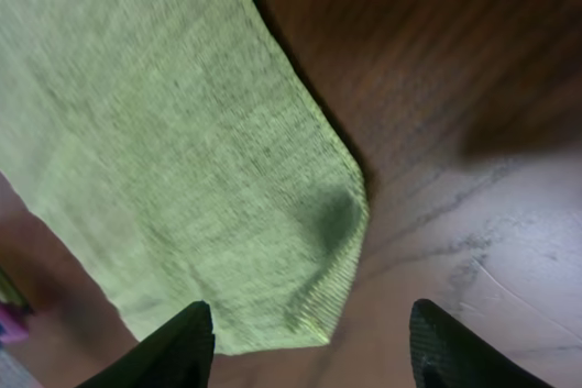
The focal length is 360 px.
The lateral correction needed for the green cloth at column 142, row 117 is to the left.
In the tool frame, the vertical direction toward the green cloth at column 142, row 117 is up.
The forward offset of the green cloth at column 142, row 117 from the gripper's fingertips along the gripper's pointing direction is 11 centimetres.
